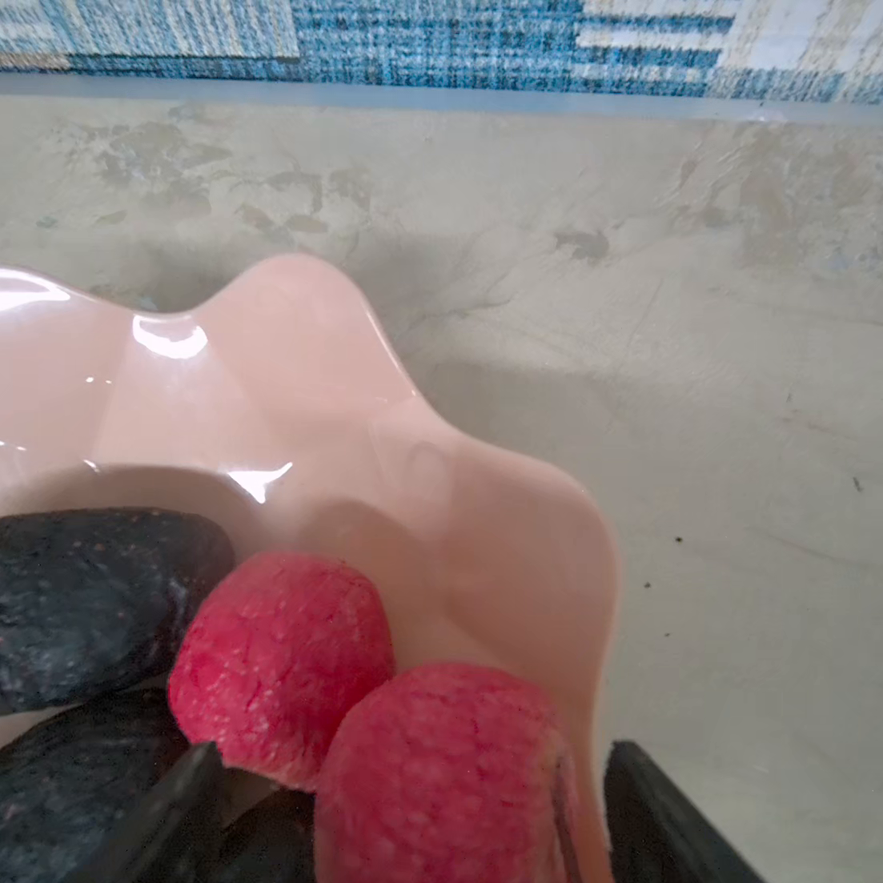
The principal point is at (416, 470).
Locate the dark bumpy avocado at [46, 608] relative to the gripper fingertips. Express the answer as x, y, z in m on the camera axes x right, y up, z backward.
(-0.089, 0.020, -0.038)

